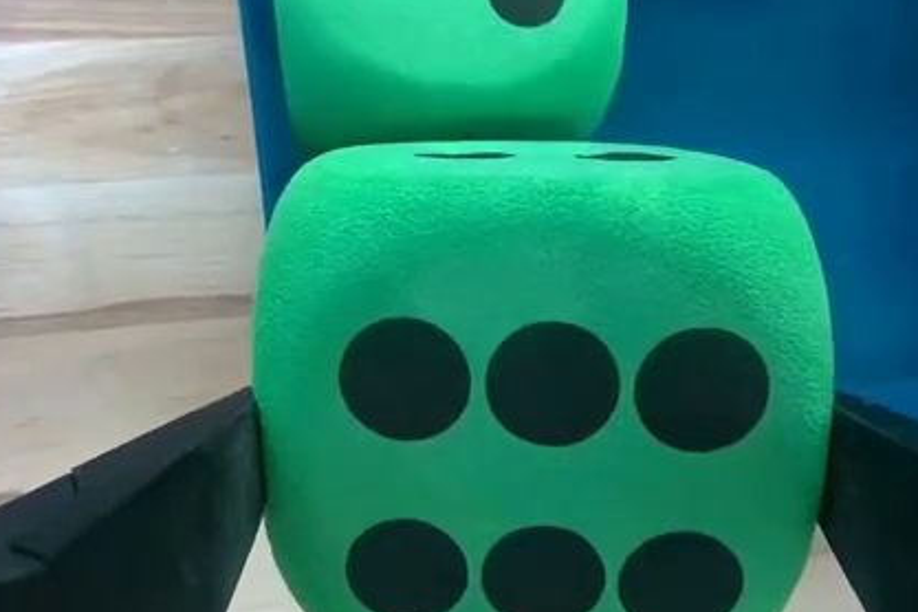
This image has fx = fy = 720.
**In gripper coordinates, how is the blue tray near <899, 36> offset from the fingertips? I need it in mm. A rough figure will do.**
right: 143 mm; up: 53 mm; forward: 174 mm

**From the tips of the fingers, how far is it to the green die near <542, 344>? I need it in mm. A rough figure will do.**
23 mm

